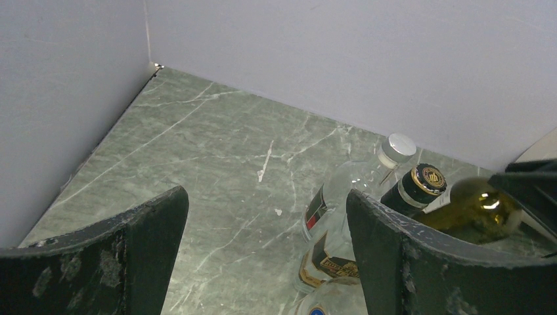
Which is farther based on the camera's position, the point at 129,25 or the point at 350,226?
the point at 129,25

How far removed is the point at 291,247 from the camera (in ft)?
1.481

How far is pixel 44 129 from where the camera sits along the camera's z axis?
0.385 m

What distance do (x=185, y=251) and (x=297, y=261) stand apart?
0.553ft

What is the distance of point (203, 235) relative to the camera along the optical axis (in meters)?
0.430

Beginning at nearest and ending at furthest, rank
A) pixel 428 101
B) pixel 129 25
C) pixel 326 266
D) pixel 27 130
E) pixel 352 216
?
pixel 352 216 < pixel 326 266 < pixel 27 130 < pixel 129 25 < pixel 428 101

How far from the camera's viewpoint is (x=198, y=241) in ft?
1.386

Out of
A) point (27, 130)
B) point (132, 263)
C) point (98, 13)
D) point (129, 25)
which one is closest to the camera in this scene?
point (132, 263)

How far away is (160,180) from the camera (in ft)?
1.531

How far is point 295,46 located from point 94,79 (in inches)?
14.23

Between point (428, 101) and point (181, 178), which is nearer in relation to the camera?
point (181, 178)

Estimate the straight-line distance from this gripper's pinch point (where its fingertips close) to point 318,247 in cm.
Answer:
20.9

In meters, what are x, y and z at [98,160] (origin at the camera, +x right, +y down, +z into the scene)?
(-0.294, 0.002, 0.462)

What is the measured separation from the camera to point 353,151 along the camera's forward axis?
1.999 ft

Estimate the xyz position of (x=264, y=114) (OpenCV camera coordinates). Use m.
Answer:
(-0.029, -0.097, 0.614)

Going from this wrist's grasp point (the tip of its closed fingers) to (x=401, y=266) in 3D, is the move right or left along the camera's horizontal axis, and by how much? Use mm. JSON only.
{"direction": "right", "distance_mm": 44}

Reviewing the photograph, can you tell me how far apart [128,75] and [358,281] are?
551mm

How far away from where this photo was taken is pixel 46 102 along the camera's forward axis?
377 millimetres

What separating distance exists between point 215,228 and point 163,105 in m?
0.281

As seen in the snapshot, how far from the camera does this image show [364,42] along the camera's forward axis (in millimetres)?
526

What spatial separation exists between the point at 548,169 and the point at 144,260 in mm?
335

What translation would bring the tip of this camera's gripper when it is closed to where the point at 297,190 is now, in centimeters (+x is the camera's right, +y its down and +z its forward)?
(4.3, 4.0, 36.8)

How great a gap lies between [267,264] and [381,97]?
41.3 cm

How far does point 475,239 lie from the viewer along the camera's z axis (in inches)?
11.74

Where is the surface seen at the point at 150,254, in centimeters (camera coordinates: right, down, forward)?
(-4.7, 3.5, 10.3)

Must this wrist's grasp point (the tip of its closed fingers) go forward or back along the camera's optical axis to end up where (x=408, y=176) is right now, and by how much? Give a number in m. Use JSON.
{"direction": "forward", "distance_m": 0.074}
